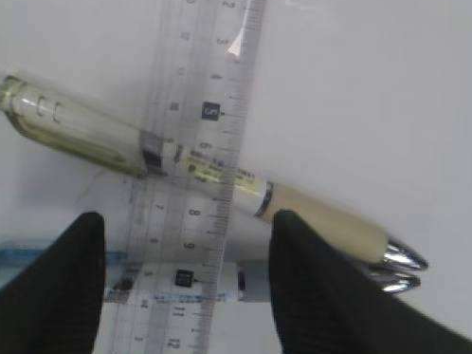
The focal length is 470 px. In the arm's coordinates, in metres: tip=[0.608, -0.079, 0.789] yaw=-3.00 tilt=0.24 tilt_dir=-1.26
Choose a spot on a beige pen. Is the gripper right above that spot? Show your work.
Beige pen: at (66, 122)
Going straight down, the gripper lands at: (191, 213)
Offset right in the image ~ -0.038 m
Offset up in the image ~ 0.028 m
Image right, in the arm's axes = (cos(yaw), sin(yaw)) = (cos(-3.00), sin(-3.00)) = (-0.990, -0.141)
Image up, in the arm's axes = (-sin(yaw), cos(yaw)) = (0.141, -0.990)
Move = offset right * image right + offset up * image up = -0.038 * (-0.990, -0.141) + 0.028 * (0.141, -0.990) = (0.042, -0.022) m
Target = tip + move = (0.608, -0.079) + (0.042, -0.022) = (0.650, -0.101) m
Distance to move = sqrt(0.042**2 + (-0.022)**2) = 0.047 m
Lined up (within 0.02 m)? 0.047 >= 0.02, so no
